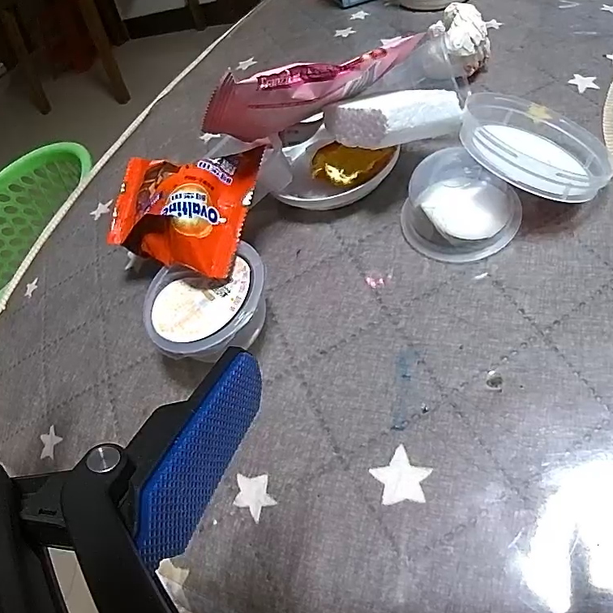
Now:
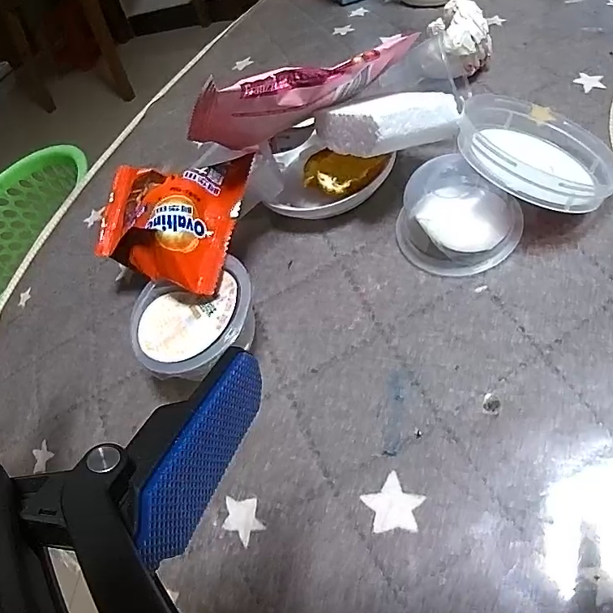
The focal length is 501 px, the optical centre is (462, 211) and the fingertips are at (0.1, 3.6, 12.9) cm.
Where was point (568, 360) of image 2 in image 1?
[567, 339]
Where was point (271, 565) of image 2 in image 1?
[282, 540]
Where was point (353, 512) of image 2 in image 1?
[362, 486]
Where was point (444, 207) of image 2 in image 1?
[448, 196]
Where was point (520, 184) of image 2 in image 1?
[520, 174]
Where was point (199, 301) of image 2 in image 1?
[212, 285]
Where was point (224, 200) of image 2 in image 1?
[236, 189]
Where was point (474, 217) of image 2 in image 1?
[476, 206]
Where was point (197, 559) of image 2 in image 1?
[208, 537]
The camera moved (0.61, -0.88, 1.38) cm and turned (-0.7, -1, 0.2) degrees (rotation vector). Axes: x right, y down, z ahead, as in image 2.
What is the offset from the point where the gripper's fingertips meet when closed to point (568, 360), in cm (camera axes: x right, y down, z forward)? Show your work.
Match in image 1: (567, 339)
Lens distortion: too large to triangulate
Depth by eye ≈ 21.3 cm
Right of the camera ≈ 4.7 cm
Down from the camera ≈ 6.6 cm
Offset = (right, down, depth) − fingertips = (4.7, 6.6, 21.3) − (0.1, 3.6, 12.9) = (4.6, 3.0, 8.4) cm
Between the fingers? no
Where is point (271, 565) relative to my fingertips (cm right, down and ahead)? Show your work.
Match in image 1: (282, 540)
Lens distortion: too large to triangulate
Depth by eye ≈ 15.3 cm
Right of the camera ≈ -7.7 cm
Down from the camera ≈ 14.2 cm
Offset = (right, down, depth) − fingertips = (-7.7, 14.2, 15.3) − (0.1, 3.6, 12.9) = (-7.8, 10.6, 2.4) cm
Between the fingers? no
